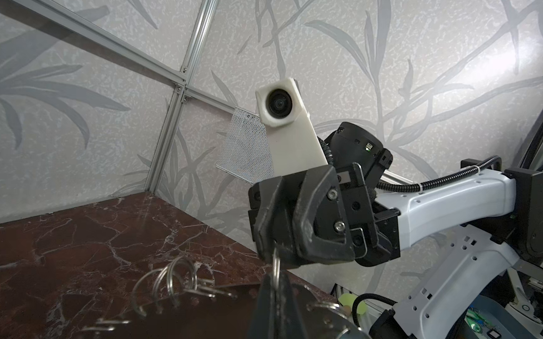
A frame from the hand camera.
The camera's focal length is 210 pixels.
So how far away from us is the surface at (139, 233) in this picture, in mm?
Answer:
538 millimeters
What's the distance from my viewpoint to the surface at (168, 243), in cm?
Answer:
54.9 centimeters
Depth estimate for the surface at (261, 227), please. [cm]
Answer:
10.8 centimeters
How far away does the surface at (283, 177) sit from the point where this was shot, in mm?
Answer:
172 millimeters
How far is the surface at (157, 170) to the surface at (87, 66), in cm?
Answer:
37.6 centimeters
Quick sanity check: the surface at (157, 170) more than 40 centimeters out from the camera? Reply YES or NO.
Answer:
YES
